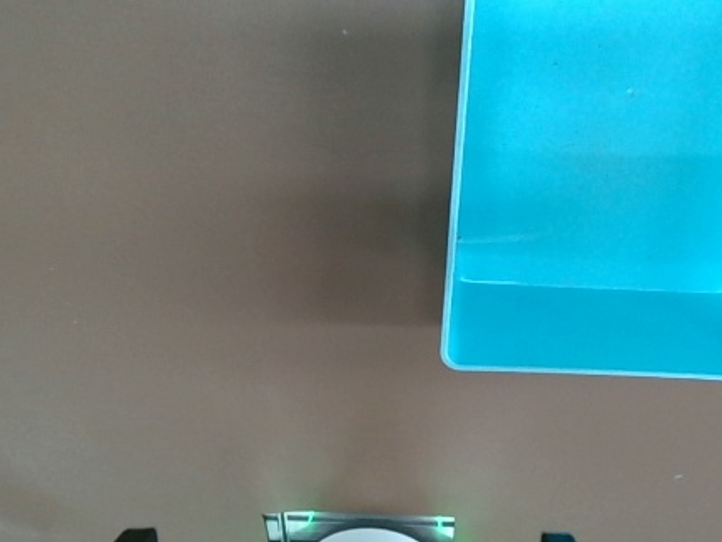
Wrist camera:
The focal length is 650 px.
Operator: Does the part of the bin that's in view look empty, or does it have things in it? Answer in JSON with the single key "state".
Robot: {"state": "empty"}
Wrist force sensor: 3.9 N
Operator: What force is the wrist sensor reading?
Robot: It reads 3.9 N.
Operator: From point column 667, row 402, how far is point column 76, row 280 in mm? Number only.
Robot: 510
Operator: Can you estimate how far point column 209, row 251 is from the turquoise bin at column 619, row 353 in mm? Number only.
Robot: 312
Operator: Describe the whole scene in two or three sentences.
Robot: The camera looks down on a plain brown surface with a bright blue bin at the upper right, partly cut off by the edge of the photo. Nothing can be seen inside the visible part of the bin, and a soft shadow lies to its left. Parts of the gripper, with small green glints, show along the bottom edge.
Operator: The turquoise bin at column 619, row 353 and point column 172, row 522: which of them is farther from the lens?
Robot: point column 172, row 522
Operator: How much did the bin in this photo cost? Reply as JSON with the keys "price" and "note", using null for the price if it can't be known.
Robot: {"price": null, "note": "The photo doesn't show what the bin cost, so I can't tell."}
